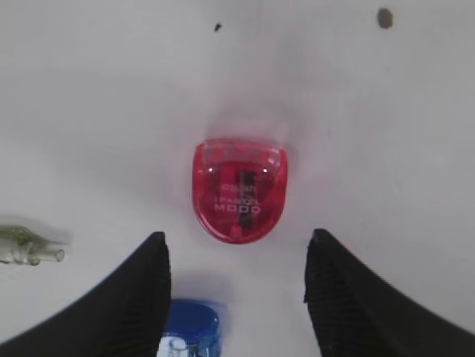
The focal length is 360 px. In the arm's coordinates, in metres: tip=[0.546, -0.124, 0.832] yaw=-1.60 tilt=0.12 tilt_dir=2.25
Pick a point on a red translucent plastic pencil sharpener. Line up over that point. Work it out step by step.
Red translucent plastic pencil sharpener: at (240, 190)
Going straight down, the gripper lands at: (239, 205)
Gap right in the picture ≈ 0.000 m
Gap up in the picture ≈ 0.006 m
Picture right, in the arm's axes = (cos(yaw), sin(yaw)) = (cos(-1.60), sin(-1.60)) = (-0.029, -1.000)
Picture up, in the arm's axes = (-sin(yaw), cos(yaw)) = (1.000, -0.029)
Move = gap right * picture right + gap up * picture up = 0.000 * (-0.029, -1.000) + 0.006 * (1.000, -0.029) = (0.006, 0.000) m
New position = tip + move = (0.546, -0.124) + (0.006, 0.000) = (0.552, -0.124) m
Distance to move = sqrt(0.006^2 + 0.000^2) = 0.006 m
Already lined up (within 0.02 m)? 0.006 < 0.02, so yes
